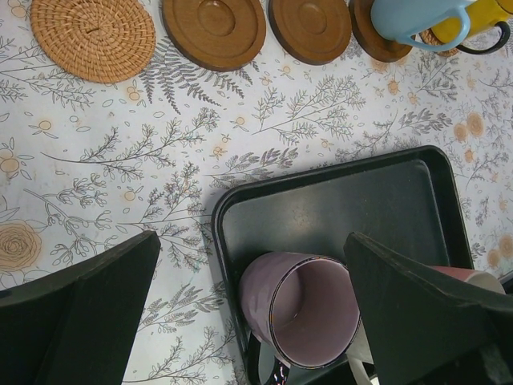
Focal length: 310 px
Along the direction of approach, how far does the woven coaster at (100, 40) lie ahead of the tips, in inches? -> 8.0
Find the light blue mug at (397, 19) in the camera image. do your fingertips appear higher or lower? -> lower
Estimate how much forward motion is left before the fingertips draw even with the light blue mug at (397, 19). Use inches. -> 12.7
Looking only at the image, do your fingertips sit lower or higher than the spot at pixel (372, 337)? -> higher
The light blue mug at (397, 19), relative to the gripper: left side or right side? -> right
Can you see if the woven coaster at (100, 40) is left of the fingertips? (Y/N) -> Y
